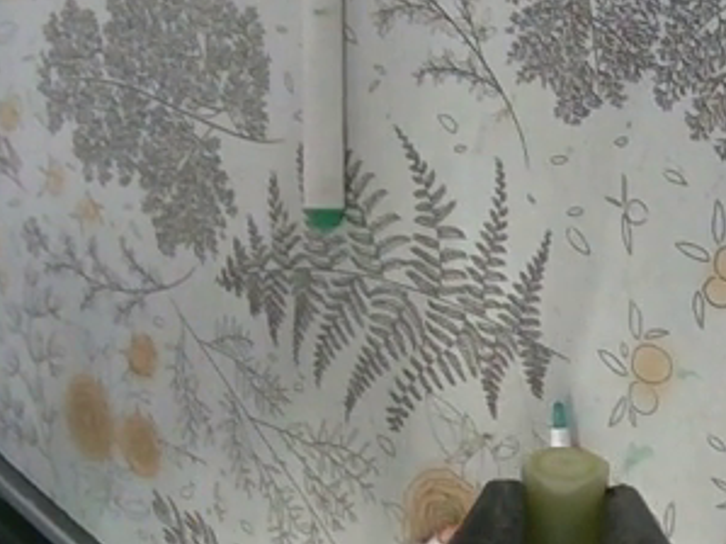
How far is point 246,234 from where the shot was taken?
403 mm

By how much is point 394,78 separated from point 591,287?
9.7cm

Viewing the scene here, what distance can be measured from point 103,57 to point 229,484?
0.18 metres

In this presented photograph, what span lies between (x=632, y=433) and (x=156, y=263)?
0.750 feet

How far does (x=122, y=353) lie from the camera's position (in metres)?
0.47

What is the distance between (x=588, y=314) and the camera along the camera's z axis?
0.29m

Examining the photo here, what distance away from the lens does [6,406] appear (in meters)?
0.55

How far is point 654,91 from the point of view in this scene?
27.4 cm

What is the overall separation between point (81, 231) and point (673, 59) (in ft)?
0.97

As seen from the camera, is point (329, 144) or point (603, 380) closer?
point (603, 380)

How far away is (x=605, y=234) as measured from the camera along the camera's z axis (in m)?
0.29

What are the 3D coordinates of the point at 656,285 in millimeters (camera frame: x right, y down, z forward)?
(79, 3, 276)

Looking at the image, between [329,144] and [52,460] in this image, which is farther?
[52,460]

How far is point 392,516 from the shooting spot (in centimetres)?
35.8

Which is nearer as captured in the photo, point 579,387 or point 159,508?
point 579,387

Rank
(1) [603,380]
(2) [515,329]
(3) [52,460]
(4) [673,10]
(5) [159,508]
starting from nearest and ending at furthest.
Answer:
(4) [673,10], (1) [603,380], (2) [515,329], (5) [159,508], (3) [52,460]

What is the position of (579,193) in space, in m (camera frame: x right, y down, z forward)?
(0.061, -0.022, 0.294)

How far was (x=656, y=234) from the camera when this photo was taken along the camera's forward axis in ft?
0.90

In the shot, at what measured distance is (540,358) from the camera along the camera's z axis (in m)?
0.31

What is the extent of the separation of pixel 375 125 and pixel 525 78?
0.207ft

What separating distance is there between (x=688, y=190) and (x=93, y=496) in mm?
331

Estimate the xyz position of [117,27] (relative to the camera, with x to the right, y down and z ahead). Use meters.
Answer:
(-0.093, -0.095, 0.452)

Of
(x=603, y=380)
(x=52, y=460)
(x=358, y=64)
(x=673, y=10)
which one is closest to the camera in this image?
(x=673, y=10)
